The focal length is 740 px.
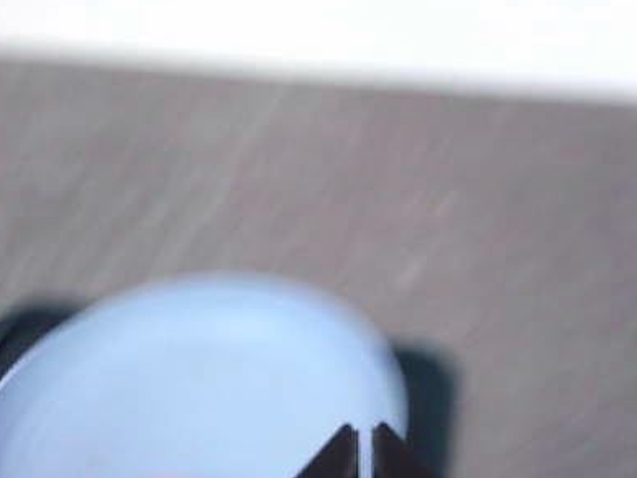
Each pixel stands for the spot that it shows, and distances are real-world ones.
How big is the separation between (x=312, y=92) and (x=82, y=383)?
0.38 m

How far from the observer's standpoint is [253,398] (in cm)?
38.9

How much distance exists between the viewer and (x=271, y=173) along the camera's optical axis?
1.920ft

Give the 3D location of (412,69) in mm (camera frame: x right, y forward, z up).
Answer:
(90, 705, 160)

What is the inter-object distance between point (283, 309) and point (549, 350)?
0.508 ft

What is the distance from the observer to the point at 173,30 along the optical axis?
2.397ft

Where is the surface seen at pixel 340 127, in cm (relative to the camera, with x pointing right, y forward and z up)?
(1.9, 64.0, 9.6)

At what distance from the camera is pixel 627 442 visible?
36.6cm

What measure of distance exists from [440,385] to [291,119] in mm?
329

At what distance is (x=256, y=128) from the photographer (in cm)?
64.1

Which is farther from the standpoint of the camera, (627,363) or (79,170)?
(79,170)

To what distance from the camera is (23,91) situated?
702mm

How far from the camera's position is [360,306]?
1.498 ft

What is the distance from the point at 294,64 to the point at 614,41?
0.29 meters

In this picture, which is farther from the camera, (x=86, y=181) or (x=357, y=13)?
(x=357, y=13)

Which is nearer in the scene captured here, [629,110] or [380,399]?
[380,399]

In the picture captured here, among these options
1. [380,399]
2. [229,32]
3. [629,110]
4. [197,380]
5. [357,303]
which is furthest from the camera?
[229,32]

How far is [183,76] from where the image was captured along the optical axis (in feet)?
2.36

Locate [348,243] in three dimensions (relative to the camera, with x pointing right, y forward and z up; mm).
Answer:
(21, 509, -3)

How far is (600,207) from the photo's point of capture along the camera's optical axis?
1.756ft

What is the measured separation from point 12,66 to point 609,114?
56.1 cm

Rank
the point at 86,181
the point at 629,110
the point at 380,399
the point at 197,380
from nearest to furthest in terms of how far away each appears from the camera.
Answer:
the point at 380,399
the point at 197,380
the point at 86,181
the point at 629,110

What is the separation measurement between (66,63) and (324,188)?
1.101 ft
